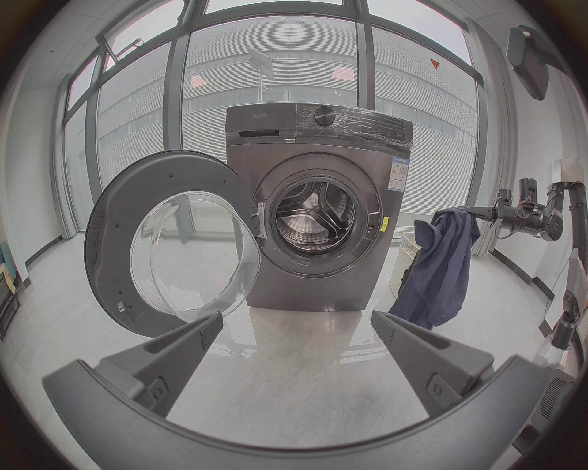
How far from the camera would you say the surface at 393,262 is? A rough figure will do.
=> 44 in
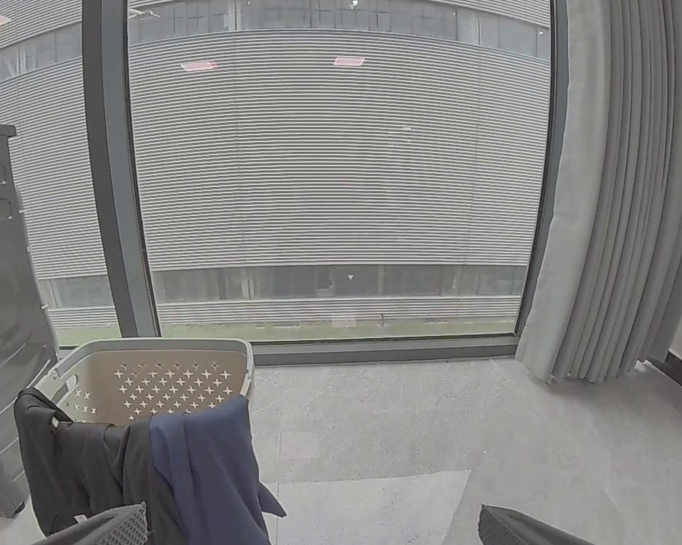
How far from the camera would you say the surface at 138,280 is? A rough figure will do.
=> 42 in
